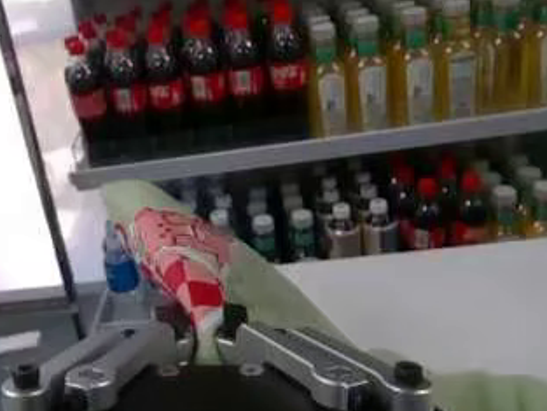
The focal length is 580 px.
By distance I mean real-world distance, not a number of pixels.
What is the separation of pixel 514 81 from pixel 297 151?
1.246ft

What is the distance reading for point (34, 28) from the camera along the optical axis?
1.366 metres

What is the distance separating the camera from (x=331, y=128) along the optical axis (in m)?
1.050

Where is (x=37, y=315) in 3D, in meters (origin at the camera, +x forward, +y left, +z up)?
(1.829, 0.782, -0.369)

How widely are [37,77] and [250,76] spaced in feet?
2.397

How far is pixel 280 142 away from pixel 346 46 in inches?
8.08

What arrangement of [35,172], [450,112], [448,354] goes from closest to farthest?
[448,354] < [35,172] < [450,112]

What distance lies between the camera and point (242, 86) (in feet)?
3.293

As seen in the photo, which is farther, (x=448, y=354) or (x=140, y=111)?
(x=140, y=111)

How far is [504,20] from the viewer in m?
1.012

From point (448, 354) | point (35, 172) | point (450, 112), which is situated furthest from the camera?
point (450, 112)

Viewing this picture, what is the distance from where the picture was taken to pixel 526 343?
438 millimetres

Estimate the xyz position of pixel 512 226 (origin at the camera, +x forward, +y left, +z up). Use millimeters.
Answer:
(1147, -423, -36)

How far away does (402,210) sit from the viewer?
113.9 cm

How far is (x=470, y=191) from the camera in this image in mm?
1112

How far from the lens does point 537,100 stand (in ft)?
3.485

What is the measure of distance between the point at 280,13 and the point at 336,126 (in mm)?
220

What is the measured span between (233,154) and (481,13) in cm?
48.0

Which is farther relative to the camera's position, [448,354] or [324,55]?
[324,55]

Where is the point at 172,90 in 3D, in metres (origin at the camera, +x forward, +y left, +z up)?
(0.992, 0.179, 0.202)

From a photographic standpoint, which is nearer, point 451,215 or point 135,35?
point 135,35

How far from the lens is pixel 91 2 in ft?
4.051

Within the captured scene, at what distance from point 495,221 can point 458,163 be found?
0.513 feet
